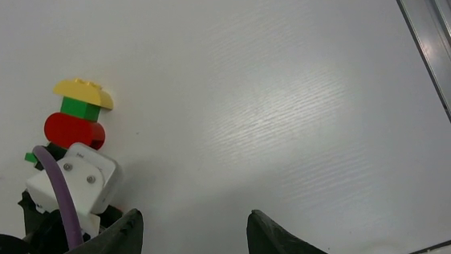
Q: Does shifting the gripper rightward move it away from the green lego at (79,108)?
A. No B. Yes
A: B
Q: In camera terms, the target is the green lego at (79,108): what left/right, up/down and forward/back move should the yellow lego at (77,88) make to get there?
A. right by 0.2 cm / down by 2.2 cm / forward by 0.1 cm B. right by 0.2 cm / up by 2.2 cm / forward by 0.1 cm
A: A
